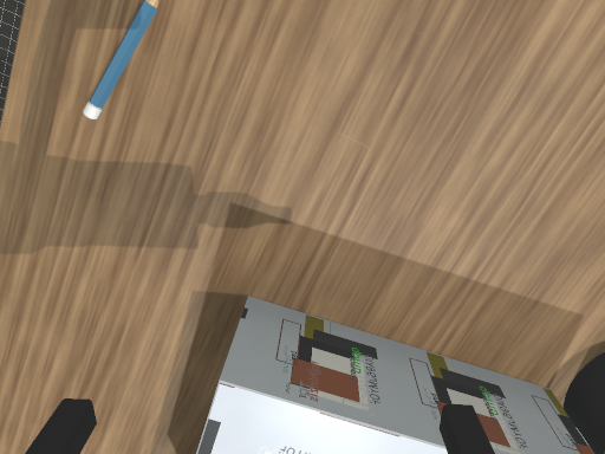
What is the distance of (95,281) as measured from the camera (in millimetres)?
305

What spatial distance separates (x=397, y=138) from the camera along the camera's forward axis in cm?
26.1

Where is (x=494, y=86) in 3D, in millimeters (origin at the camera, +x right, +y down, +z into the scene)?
(109, -79, 249)

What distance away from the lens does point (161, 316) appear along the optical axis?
1.024 feet

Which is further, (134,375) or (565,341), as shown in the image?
(134,375)

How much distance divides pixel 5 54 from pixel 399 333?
4.096 feet

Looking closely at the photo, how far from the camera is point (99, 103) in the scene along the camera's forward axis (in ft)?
0.841

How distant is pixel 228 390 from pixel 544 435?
191mm

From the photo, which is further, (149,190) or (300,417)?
(149,190)

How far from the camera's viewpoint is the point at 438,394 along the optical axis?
0.876 feet

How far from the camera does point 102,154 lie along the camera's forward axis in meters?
0.274

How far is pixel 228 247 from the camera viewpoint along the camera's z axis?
0.955ft

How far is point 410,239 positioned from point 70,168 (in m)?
0.221

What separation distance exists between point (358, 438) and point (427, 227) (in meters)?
0.130

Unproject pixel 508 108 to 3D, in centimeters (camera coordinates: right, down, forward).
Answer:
(11.8, -6.8, 25.2)

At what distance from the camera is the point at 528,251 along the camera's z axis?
0.922ft

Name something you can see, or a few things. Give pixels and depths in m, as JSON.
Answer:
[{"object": "pencil", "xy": [121, 58], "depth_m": 0.246}]
